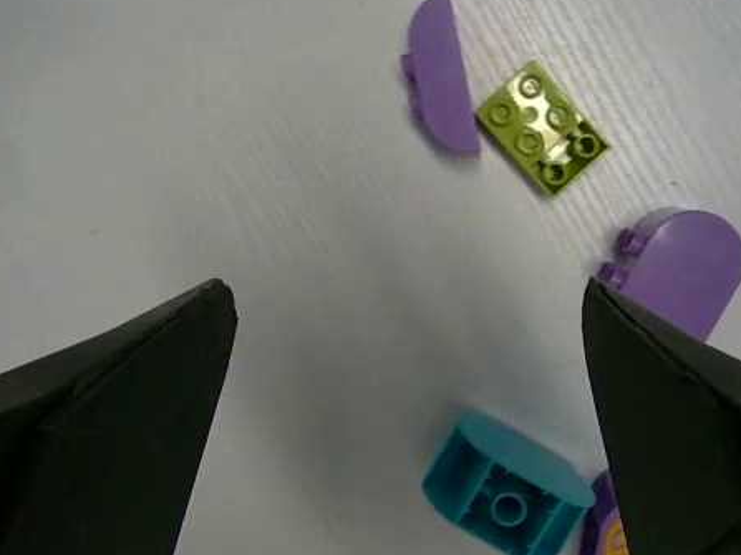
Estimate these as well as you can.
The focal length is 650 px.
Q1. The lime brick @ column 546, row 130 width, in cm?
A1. 3.2 cm.

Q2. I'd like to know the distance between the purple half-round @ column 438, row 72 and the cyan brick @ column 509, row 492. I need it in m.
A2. 0.162 m.

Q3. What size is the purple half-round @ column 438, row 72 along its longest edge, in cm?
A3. 5.7 cm.

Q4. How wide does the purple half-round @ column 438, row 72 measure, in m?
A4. 0.021 m.

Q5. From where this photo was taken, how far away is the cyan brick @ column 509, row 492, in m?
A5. 0.245 m.

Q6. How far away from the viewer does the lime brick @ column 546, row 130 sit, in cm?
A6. 25.7 cm.

